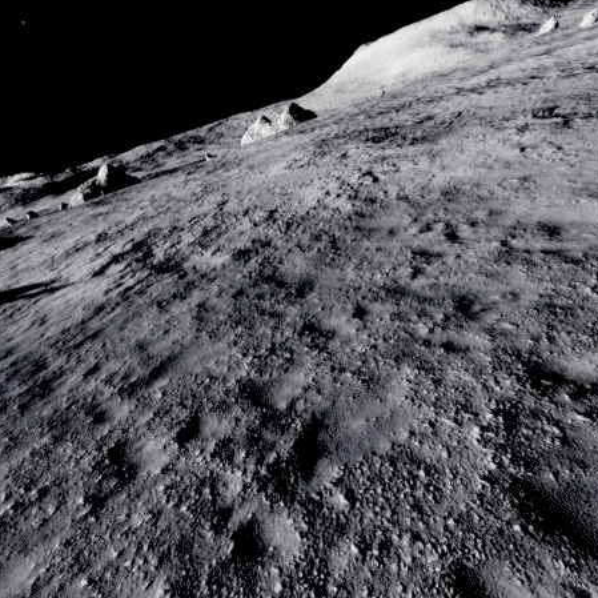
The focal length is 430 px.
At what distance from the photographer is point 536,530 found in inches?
142

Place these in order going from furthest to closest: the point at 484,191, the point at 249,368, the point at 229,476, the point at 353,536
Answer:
1. the point at 484,191
2. the point at 249,368
3. the point at 229,476
4. the point at 353,536

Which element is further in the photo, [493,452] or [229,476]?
[229,476]

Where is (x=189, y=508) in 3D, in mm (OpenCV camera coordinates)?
(-1223, 2327, 4611)

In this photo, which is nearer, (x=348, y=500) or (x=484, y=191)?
(x=348, y=500)

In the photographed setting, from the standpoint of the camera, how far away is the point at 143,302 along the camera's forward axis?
42.5 feet

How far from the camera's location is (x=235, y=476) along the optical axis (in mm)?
4946

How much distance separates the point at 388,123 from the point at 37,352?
40.3 metres

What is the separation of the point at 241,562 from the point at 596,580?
110 inches

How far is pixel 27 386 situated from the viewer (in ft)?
29.1

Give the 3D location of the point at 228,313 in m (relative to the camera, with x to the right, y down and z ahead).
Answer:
(-1.74, 0.36, 10.26)

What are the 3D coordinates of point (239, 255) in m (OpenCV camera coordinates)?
(-2.24, -1.60, 15.56)

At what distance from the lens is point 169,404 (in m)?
6.87

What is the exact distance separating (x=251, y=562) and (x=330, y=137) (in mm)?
47975

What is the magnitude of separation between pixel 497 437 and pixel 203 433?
3.71 metres

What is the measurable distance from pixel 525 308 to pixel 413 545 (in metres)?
4.92

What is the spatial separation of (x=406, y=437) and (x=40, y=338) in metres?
11.4

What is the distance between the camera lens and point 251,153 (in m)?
62.3

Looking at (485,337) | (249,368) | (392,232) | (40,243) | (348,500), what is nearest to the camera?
(348,500)

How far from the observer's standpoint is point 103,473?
5.50 m

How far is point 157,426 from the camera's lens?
20.7 feet

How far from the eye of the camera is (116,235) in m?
29.4
